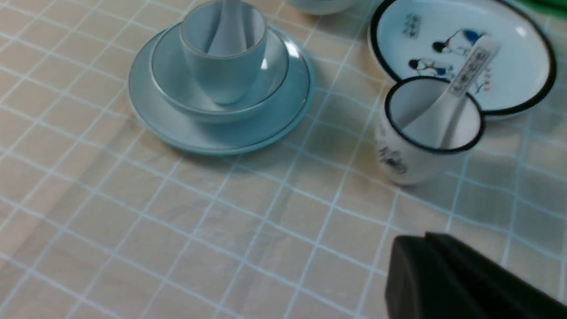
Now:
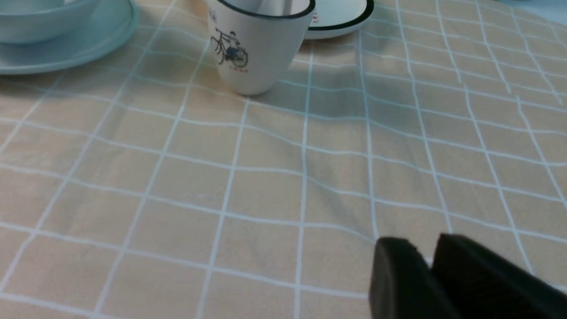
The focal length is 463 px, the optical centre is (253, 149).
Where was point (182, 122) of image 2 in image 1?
[336, 210]
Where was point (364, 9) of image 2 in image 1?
[543, 85]
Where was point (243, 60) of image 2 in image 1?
[401, 170]
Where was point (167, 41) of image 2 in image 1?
[334, 110]
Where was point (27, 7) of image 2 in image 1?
[225, 93]
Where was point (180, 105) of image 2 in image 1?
[337, 190]
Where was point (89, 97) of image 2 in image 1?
[264, 174]
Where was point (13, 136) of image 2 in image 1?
[208, 211]
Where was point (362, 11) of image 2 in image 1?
[540, 87]
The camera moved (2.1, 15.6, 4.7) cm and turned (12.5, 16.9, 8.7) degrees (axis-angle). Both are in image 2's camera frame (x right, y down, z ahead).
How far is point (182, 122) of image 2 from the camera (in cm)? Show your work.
Match in image 1: (336, 210)
Lens distortion: small
With the camera's turn undone = (336, 210) rotated by (-12.5, -16.9, -8.7) degrees = (216, 313)
Parallax in y = 313 - 122 = 191 px
Pixels from centre = 313 - 149 = 164 px
Depth = (focal length × move down - pixels from centre × move ahead) / parallax = (463 × 15.6 - 164 × 4.7) / 191 = (7222.8 - 770.8) / 191 = 6452 / 191 = 33.8 cm
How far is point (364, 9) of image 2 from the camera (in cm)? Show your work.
Match in image 1: (543, 85)
Lens distortion: small
With the camera's turn undone = (543, 85) rotated by (-12.5, -16.9, -8.7) degrees = (372, 160)
Parallax in y = 160 - 9 = 151 px
Pixels from centre = 160 - 149 = 11 px
Depth = (focal length × move down - pixels from centre × move ahead) / parallax = (463 × 15.6 - 11 × 4.7) / 151 = (7222.8 - 51.7) / 151 = 7171.1 / 151 = 47.5 cm
